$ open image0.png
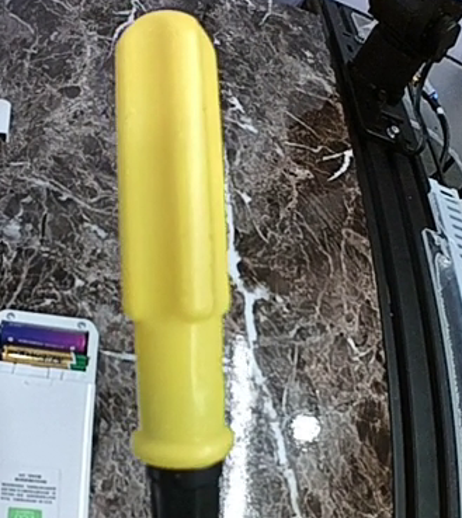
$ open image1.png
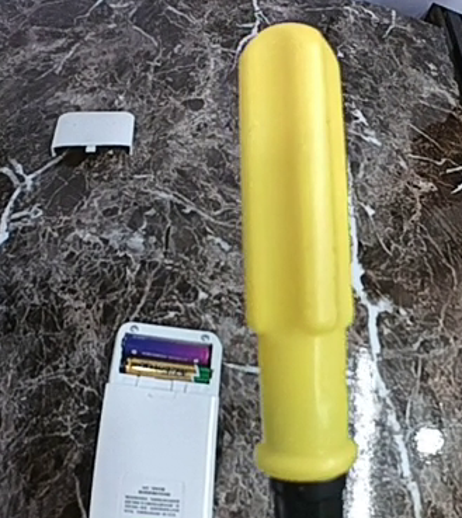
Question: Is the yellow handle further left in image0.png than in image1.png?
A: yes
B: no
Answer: A: yes

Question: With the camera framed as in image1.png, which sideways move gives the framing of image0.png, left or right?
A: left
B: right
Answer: B: right

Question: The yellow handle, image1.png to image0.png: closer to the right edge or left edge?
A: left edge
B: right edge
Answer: A: left edge

